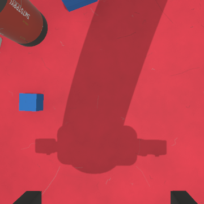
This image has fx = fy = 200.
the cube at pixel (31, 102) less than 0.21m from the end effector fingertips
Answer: Yep
